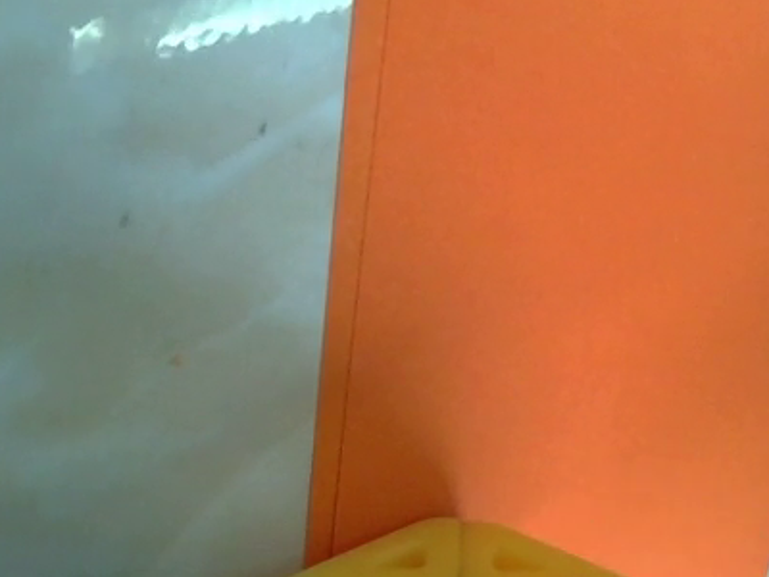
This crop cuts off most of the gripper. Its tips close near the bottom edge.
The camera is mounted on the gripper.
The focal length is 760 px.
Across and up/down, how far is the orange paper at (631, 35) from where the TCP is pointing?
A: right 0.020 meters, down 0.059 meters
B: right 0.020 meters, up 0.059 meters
B
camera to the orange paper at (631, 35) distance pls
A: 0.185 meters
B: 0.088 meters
B
